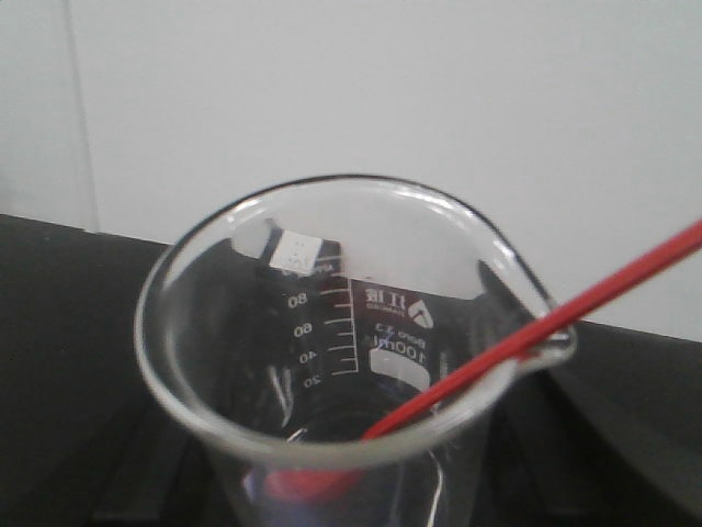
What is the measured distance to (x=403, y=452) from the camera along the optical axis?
81 mm

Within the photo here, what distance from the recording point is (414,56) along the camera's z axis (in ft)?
2.66

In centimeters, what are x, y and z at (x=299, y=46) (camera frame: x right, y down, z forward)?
(-8.0, -31.3, 85.8)

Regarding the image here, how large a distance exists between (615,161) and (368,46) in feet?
1.30

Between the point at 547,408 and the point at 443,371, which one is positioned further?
the point at 443,371

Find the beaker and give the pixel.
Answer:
(330,342)

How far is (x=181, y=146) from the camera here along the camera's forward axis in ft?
3.25

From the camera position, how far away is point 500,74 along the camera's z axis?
781 mm

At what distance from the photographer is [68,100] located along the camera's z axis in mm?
1048

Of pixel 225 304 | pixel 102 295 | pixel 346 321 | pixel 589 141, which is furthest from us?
pixel 102 295

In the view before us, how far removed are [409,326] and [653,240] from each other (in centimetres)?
77.8

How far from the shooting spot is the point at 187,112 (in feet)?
3.16

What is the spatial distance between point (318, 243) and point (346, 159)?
77.2 centimetres

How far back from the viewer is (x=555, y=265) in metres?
0.85

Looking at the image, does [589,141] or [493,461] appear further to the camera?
[589,141]

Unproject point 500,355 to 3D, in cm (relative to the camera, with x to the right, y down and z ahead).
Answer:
(2.5, 1.9, 9.1)

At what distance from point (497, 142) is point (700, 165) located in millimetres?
269

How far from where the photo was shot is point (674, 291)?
81.2 cm
